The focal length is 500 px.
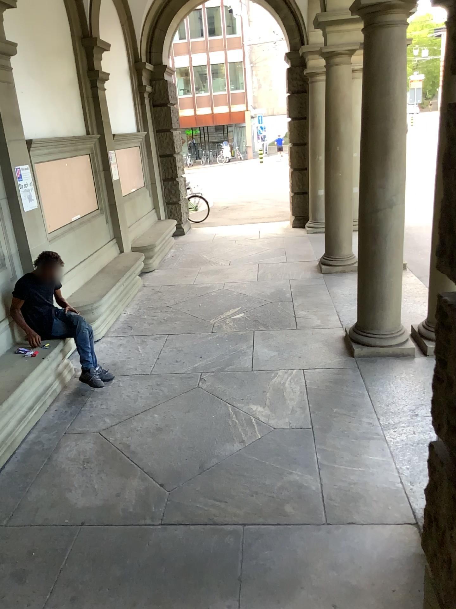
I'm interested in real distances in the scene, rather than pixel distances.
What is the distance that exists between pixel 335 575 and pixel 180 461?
4.41 ft

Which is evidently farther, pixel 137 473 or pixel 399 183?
pixel 399 183

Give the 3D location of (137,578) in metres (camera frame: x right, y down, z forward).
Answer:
(-0.47, 1.47, 2.65)

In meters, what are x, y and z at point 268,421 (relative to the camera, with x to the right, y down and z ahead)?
(0.33, 0.97, 3.97)

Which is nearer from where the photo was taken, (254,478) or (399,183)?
(254,478)

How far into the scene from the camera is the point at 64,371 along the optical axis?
15.6 ft

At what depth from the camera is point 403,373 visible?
179 inches

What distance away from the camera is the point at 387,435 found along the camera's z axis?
3646mm

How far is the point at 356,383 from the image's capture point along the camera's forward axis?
14.5ft

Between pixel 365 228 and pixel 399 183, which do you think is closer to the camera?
pixel 399 183

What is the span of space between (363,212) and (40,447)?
11.5ft

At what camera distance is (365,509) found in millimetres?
2992

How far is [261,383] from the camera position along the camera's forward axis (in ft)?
14.9

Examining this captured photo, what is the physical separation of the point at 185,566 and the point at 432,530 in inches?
60.9

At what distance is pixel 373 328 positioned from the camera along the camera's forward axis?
16.3 feet

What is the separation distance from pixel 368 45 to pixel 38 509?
173 inches

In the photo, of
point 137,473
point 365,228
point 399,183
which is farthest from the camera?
point 365,228

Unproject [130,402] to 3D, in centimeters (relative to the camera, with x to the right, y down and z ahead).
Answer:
(-84, 91, 439)

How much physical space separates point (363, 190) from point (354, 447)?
2432 mm

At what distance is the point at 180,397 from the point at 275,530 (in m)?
1.73

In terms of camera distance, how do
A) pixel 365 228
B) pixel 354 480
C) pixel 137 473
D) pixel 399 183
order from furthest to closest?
pixel 365 228, pixel 399 183, pixel 137 473, pixel 354 480

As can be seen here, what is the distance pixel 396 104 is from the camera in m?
4.25

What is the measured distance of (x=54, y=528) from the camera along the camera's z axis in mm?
3029
